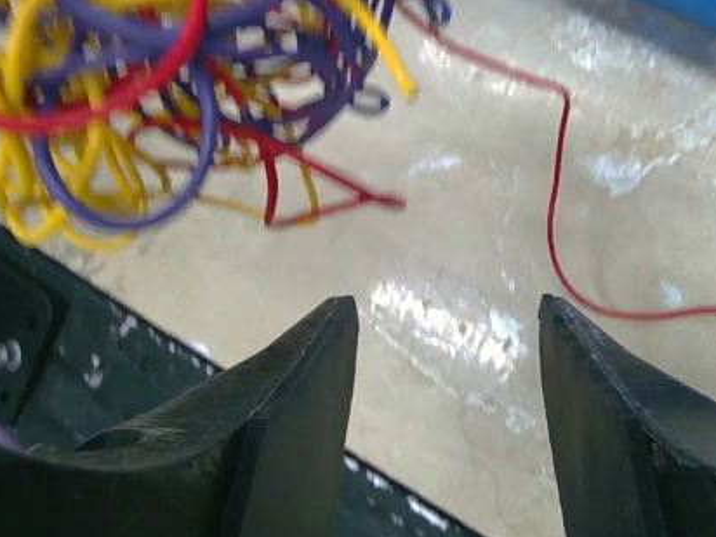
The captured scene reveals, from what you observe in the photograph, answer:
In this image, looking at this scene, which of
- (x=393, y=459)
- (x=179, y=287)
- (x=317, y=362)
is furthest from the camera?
(x=179, y=287)

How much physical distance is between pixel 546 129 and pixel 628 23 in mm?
48

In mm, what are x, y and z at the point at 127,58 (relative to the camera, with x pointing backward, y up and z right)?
(-87, 26, -28)

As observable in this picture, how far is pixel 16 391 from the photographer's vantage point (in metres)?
0.364

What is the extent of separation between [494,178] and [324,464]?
0.163 meters

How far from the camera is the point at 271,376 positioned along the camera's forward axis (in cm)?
10.0

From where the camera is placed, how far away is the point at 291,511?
0.096 metres

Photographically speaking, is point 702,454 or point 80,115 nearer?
point 702,454

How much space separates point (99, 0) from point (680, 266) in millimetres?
196

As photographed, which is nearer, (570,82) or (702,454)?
(702,454)

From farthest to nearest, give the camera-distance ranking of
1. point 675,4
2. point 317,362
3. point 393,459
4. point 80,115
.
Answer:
point 393,459 > point 675,4 > point 317,362 > point 80,115

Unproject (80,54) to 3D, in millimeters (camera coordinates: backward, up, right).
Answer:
(-89, 27, -35)

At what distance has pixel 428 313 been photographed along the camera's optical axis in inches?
10.46

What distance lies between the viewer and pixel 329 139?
0.957 feet

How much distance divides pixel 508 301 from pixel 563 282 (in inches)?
0.87

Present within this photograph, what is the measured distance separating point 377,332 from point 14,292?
203 millimetres

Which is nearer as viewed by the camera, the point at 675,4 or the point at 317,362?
the point at 317,362

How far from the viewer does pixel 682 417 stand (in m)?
0.078

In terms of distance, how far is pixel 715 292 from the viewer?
214 millimetres

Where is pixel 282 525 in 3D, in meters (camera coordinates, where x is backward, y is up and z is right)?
(-0.092, -0.033, -0.009)

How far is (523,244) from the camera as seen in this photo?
24.8cm

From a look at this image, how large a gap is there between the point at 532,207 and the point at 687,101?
0.065 m

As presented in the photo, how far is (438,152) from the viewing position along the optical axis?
26.6 cm
